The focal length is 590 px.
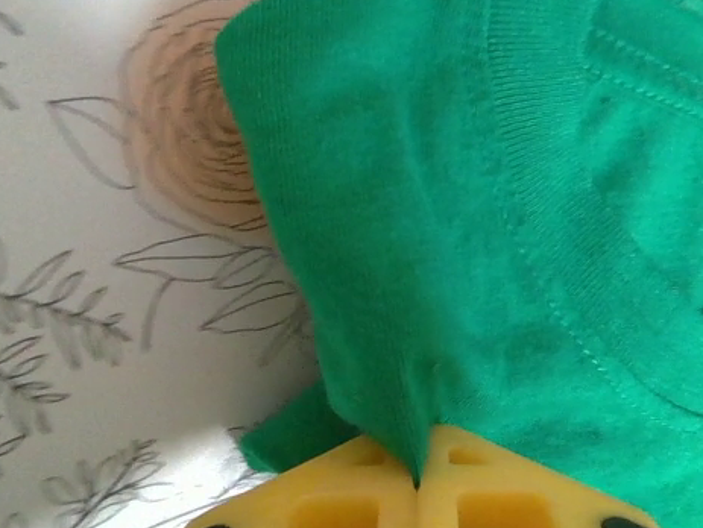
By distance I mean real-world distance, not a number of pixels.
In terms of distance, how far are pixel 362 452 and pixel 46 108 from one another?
6.7cm

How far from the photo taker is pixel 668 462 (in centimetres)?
15.0

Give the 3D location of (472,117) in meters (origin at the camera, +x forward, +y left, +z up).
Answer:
(0.114, -0.024, 0.029)

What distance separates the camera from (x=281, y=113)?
0.096 meters

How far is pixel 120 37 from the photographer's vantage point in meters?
0.091

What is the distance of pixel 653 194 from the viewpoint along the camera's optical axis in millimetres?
141

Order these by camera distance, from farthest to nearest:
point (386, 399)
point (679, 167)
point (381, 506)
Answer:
1. point (679, 167)
2. point (386, 399)
3. point (381, 506)

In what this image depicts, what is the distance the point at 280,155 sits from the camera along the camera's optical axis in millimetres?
96

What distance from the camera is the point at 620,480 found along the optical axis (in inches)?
5.68

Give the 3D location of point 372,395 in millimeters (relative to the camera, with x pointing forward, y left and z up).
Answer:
(91, -3, -20)

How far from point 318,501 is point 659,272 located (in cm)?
11.0

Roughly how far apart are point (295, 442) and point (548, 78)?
3.50 inches

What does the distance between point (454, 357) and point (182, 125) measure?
0.064 m

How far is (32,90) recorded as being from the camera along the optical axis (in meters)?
0.087

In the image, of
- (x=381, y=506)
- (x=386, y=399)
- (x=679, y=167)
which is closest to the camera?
(x=381, y=506)

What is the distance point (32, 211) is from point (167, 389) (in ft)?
0.113

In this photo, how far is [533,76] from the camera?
0.389 feet

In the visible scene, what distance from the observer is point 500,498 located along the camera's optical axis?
0.233 feet

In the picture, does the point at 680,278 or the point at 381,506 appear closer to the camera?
the point at 381,506

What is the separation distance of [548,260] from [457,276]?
0.025 metres

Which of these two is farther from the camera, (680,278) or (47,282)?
(680,278)

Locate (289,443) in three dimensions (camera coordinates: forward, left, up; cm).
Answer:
(10.8, 1.1, -3.2)

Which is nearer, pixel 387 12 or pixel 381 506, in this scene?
pixel 381 506
